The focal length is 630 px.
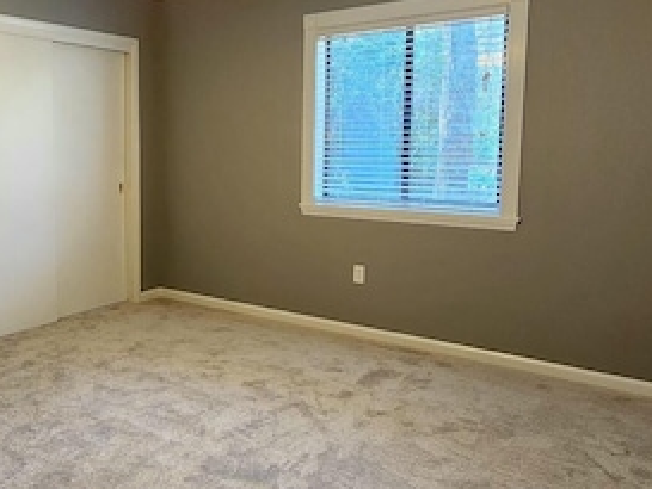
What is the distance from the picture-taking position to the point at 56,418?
106 inches

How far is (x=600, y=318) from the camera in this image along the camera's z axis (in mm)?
3553

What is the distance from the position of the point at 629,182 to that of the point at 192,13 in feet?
9.85

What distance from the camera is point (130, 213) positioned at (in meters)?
4.64

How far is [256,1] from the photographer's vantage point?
166 inches

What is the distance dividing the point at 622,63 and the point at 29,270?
358 cm

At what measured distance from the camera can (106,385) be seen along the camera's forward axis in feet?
10.2

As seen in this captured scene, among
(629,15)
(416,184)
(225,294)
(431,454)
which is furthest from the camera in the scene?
(225,294)

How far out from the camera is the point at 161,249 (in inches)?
193

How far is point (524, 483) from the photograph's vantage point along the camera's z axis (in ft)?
8.30

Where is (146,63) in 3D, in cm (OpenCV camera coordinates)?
(-138, -139, 458)

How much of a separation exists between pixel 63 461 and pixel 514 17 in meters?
3.07

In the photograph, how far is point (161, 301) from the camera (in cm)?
482

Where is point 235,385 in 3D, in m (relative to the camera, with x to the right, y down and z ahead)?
(-0.48, 0.71, 3.24)

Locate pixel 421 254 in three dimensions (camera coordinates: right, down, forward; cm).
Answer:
(53, 5, 396)

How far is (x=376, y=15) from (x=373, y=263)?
1.53 m

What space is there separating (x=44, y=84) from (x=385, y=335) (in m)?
2.73

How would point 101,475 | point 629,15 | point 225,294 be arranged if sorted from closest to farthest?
1. point 101,475
2. point 629,15
3. point 225,294

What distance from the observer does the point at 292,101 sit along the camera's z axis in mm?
4197

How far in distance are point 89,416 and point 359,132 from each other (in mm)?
2366

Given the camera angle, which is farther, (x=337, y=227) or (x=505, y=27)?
(x=337, y=227)

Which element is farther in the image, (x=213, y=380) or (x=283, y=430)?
(x=213, y=380)

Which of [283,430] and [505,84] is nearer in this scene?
[283,430]
